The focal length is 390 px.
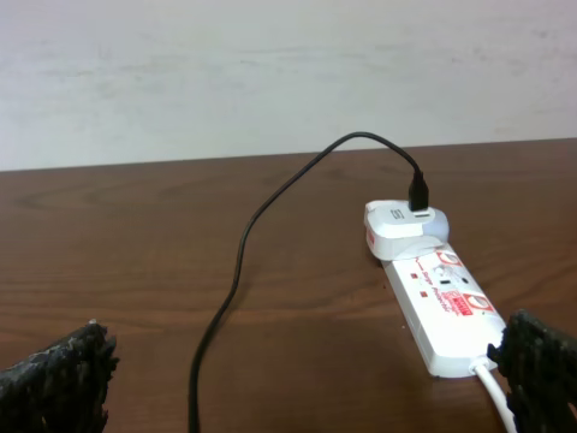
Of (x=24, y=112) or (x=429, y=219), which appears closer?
(x=429, y=219)

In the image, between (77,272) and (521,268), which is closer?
(521,268)

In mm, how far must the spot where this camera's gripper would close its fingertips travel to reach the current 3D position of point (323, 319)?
238

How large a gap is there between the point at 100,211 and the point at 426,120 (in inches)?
19.33

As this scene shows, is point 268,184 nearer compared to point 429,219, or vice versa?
point 429,219

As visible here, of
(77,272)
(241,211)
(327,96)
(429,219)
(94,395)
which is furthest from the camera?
(327,96)

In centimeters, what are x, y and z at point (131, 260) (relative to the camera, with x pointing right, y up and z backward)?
(-16.2, -4.5, -40.6)

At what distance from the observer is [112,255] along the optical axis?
0.414 meters

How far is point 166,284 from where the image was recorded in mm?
372

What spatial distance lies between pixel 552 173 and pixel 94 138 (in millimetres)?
667

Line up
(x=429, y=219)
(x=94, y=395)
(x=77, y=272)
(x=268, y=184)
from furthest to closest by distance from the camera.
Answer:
(x=268, y=184)
(x=77, y=272)
(x=429, y=219)
(x=94, y=395)

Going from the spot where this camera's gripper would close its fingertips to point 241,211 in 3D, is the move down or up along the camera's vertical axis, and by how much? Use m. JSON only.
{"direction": "up", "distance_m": 0.041}

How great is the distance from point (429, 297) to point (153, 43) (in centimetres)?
47.7

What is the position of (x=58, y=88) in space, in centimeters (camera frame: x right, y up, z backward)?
(-32.7, 18.2, -55.4)

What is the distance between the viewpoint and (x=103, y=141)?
59.8 centimetres

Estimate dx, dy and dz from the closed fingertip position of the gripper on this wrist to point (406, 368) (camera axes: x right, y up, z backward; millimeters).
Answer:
(85, -76, -186)

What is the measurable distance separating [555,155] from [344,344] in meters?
0.496

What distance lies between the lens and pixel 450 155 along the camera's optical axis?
1.955 feet

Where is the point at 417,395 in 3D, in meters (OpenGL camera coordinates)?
(0.088, -0.121, -0.263)

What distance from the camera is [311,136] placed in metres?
0.613

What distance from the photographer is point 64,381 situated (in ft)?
0.254

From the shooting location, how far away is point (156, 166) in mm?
605

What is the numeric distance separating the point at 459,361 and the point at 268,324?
0.147 meters

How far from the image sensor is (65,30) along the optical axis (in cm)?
51.6

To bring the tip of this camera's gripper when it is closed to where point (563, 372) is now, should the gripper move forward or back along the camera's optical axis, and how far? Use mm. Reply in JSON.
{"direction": "back", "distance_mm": 23}

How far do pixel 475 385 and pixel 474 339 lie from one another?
31mm

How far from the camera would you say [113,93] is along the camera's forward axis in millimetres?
562
